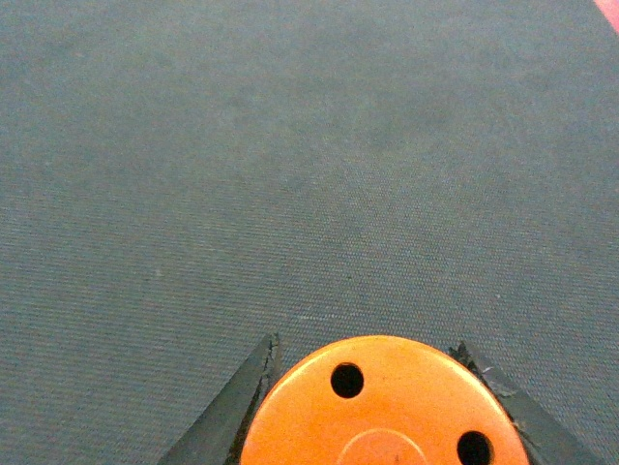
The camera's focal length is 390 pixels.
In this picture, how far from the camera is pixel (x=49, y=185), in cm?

25.0 cm.

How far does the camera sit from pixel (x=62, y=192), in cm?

24.6 cm.

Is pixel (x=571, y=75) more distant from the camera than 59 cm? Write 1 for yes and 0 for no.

0

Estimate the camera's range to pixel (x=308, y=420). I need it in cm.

6.7 cm.

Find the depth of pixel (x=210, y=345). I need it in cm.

18.7 cm.

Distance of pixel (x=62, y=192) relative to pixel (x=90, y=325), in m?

0.104 m.

